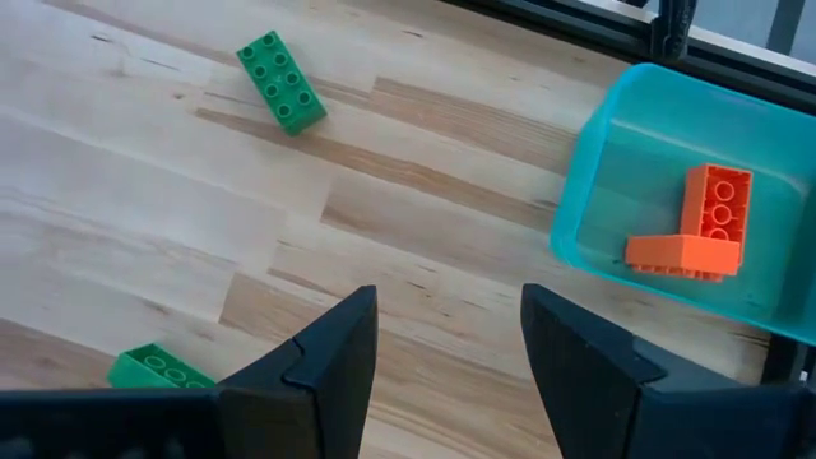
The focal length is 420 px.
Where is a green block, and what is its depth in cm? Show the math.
Position in the image: (268, 61)
Endpoints: (254, 41), (308, 126)
Span in pixels = √((308 − 254)² + (126 − 41)²) = 101 px
Real span ≈ 6.8 cm
Distance from the camera = focal length × real span ÷ span in pixels = 420 × 6.8 ÷ 101 = 28.3 cm
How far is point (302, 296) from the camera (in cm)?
29.1
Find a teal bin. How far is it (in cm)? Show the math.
Position in the image: (672, 123)
Endpoints: (678, 298), (744, 94)
Span in pixels = √((744 − 678)² + (298 − 94)²) = 214 px
Real span ≈ 14.1 cm
Distance from the camera = focal length × real span ÷ span in pixels = 420 × 14.1 ÷ 214 = 27.7 cm
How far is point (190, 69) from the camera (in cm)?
30.1
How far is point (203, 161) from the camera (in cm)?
29.7
